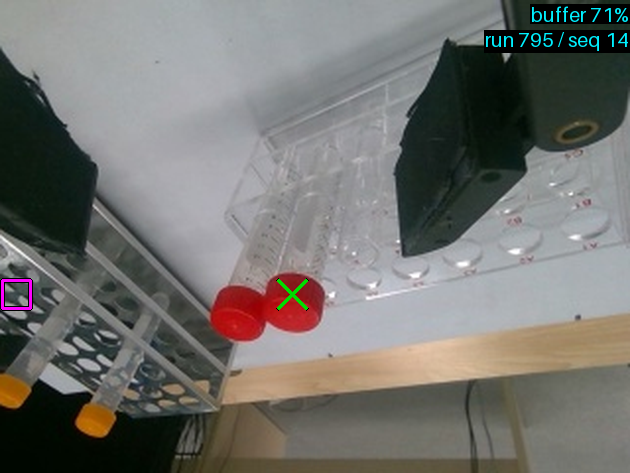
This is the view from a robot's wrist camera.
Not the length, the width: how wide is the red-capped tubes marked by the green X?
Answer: approximately 0.020 meters
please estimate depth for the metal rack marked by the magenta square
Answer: approximately 0.271 meters
